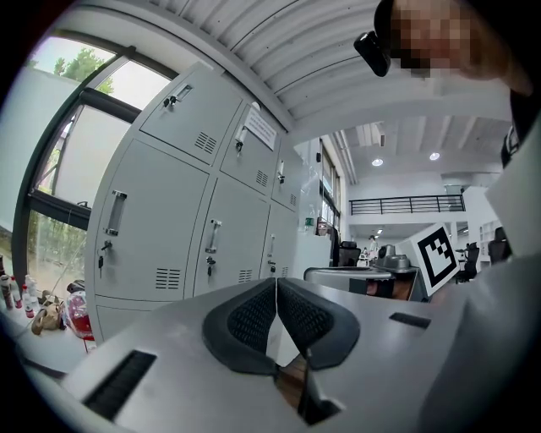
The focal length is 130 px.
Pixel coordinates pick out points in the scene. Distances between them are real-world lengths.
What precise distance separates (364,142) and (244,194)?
5.975m

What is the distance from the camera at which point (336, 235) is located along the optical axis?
2.381 metres

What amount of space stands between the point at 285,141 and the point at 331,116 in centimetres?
106.2

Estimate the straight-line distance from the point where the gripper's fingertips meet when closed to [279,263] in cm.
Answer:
59.7

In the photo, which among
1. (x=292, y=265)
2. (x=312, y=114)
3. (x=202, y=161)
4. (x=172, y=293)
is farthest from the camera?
(x=312, y=114)

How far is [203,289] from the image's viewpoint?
0.357 meters

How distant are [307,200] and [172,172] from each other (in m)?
0.897

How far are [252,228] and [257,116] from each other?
22.81 inches

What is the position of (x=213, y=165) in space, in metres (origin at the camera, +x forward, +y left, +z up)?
(0.404, 0.203, 0.176)

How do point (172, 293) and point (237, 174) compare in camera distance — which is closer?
point (172, 293)

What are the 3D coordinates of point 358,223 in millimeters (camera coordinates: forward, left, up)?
(5225, -3999, -354)

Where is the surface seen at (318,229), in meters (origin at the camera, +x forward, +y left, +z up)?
(2.405, -0.903, -0.266)

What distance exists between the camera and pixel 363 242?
5.105 meters

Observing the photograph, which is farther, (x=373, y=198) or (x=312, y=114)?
(x=373, y=198)

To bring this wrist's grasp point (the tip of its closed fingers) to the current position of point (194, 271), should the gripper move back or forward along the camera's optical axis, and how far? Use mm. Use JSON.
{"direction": "forward", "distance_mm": 234}

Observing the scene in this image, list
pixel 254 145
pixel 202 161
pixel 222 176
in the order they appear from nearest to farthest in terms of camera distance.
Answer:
pixel 202 161 → pixel 222 176 → pixel 254 145

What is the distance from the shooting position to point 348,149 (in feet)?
14.508

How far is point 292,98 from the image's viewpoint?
49.68 inches

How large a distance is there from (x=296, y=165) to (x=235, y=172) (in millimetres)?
523

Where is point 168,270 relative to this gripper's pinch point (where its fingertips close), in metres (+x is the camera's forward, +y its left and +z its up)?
(0.175, 0.299, -0.099)

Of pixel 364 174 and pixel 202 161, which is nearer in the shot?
pixel 202 161

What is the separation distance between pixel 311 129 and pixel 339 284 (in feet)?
6.094

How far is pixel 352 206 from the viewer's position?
219.86 inches

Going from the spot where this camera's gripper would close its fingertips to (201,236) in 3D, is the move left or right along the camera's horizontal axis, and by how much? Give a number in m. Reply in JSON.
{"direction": "left", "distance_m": 0.231}

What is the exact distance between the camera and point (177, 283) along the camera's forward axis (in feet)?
0.977

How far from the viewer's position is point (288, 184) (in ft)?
2.516

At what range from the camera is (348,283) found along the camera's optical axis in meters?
0.120
